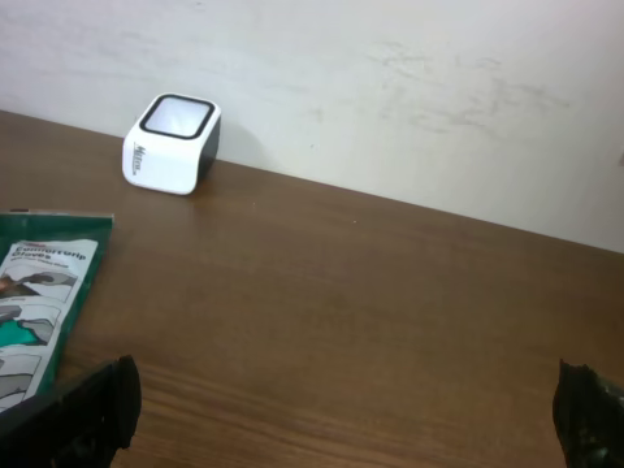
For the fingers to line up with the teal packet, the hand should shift 26.2cm left.
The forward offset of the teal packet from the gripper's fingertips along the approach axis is 22.2cm.
